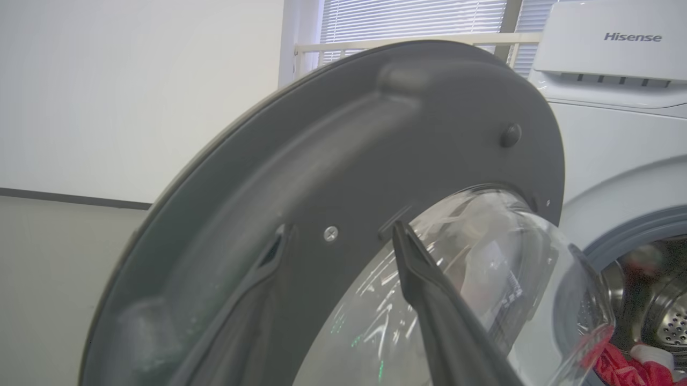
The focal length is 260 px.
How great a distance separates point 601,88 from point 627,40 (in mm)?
57

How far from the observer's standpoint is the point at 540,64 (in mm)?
322

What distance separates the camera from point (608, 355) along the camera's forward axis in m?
0.371

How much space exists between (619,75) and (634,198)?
147 mm

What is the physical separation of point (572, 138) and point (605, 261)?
164 mm

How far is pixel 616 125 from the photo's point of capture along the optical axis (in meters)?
0.288

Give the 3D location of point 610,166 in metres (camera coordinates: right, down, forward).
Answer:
(0.320, -0.023, 0.299)

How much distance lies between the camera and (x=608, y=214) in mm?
313

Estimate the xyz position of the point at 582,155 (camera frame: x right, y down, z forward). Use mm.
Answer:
(295, -38, 312)

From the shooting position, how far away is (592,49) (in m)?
0.291

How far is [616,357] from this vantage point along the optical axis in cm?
37.2

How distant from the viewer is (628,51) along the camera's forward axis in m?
0.273

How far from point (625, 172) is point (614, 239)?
0.084 metres

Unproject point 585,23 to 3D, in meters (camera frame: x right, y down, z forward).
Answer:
(0.290, -0.196, 0.294)

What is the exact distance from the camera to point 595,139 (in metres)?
0.302

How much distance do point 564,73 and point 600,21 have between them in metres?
0.067

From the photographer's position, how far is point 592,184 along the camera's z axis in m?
0.312
